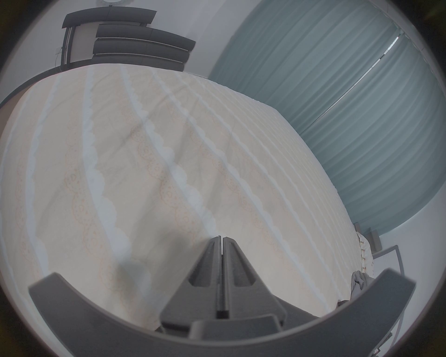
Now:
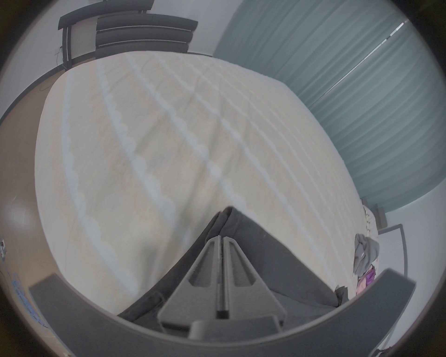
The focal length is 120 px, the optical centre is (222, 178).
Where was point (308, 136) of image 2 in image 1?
[303, 172]
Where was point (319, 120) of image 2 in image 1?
[311, 147]
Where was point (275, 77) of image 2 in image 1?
[267, 103]
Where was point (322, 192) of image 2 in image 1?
[320, 249]
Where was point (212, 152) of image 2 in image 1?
[140, 243]
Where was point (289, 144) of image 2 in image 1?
[283, 193]
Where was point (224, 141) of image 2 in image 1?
[168, 217]
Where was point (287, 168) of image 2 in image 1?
[278, 236]
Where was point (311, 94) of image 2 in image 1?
[303, 121]
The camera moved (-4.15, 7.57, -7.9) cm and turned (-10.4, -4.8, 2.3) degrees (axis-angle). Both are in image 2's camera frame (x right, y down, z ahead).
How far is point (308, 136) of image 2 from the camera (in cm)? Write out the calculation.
Same point in image 1: (303, 172)
Lens distortion: too large to triangulate
Depth by eye ~ 42.6 cm
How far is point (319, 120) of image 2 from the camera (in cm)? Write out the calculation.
Same point in image 1: (311, 147)
Lens distortion: too large to triangulate
Depth by eye ~ 101.0 cm
